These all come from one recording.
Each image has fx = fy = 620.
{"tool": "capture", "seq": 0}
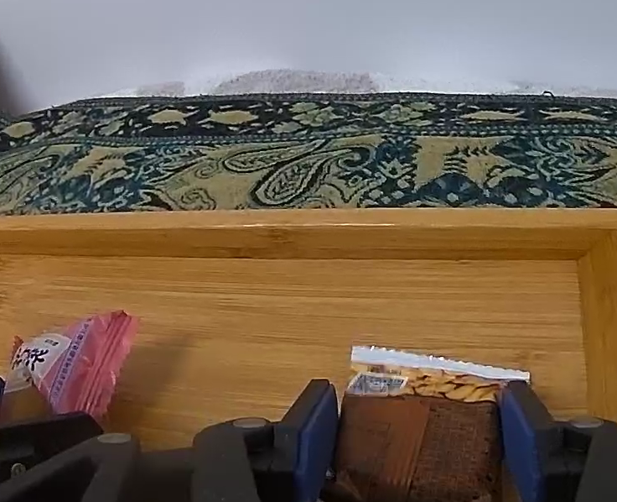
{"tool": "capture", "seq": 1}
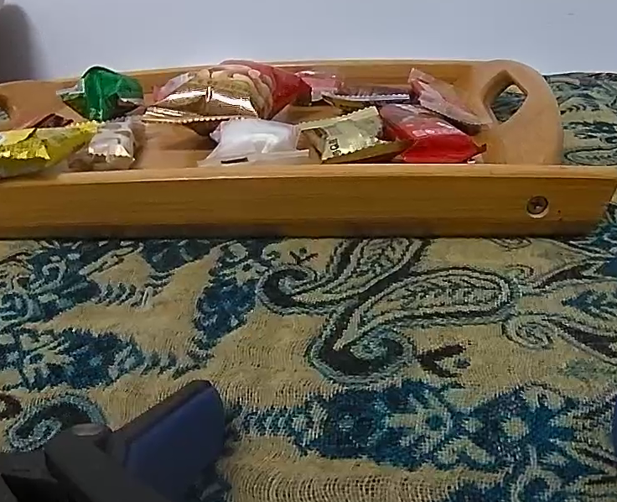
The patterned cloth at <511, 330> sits 17.9 centimeters from the camera.
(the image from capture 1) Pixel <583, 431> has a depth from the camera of 14.2 centimeters.
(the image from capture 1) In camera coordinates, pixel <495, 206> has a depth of 22.1 centimeters.
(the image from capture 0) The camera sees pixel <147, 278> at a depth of 26.1 centimeters.
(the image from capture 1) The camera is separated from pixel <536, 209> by 22.1 centimeters.
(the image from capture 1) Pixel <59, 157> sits 25.4 centimeters from the camera.
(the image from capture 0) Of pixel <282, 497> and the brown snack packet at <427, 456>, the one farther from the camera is the brown snack packet at <427, 456>.
